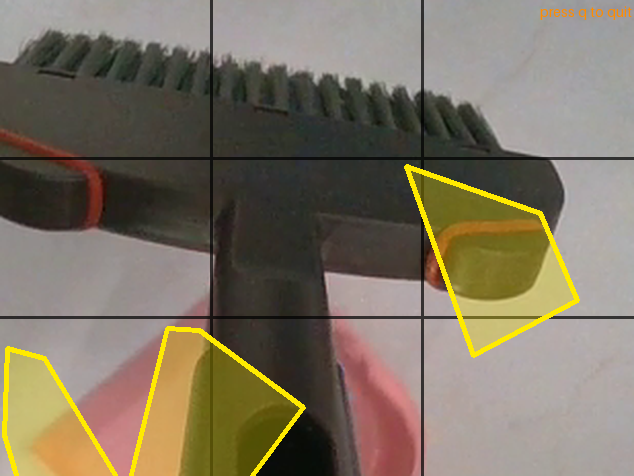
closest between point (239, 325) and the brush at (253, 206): point (239, 325)
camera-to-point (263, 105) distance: 205 mm
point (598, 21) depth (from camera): 511 mm
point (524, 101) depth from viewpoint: 475 mm
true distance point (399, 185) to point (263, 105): 45 mm
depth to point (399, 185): 180 mm
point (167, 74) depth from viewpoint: 211 mm
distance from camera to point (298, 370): 113 mm
